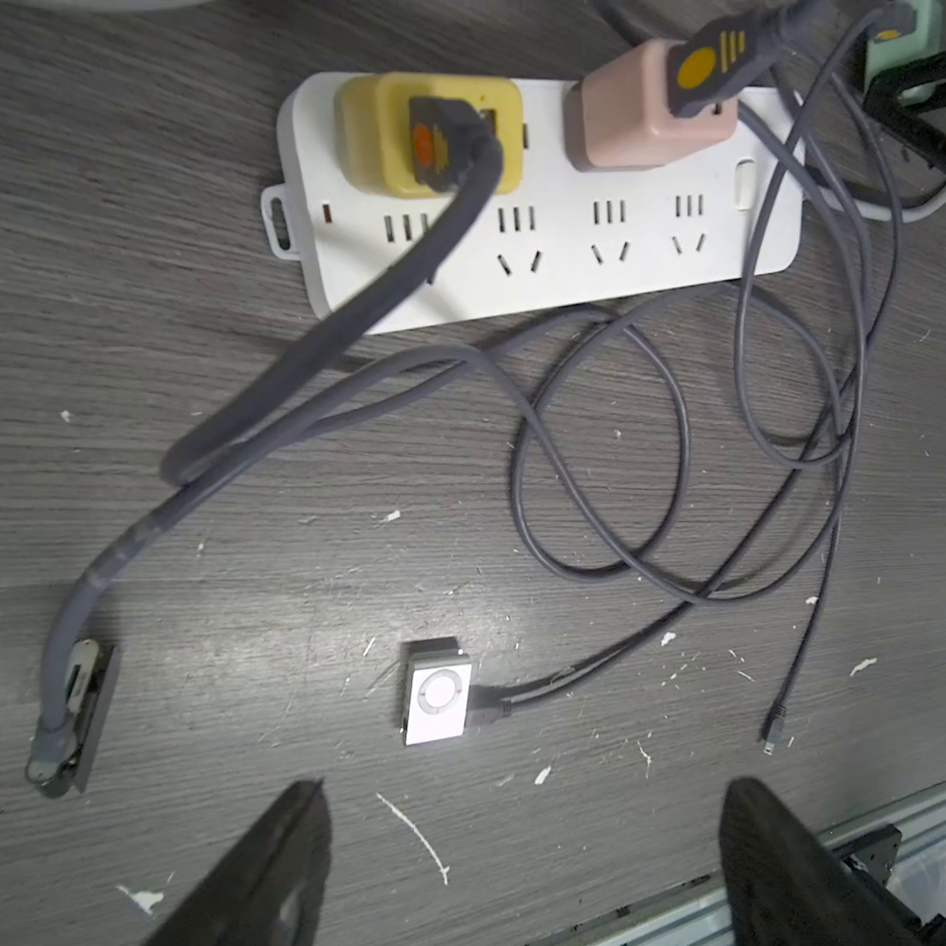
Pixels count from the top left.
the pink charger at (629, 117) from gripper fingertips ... 18.6 cm
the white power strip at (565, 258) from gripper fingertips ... 18.5 cm
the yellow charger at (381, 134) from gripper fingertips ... 14.4 cm
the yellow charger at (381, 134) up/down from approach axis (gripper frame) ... up: 9.8 cm
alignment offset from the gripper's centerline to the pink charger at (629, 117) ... right: 3.6 cm and up: 10.6 cm
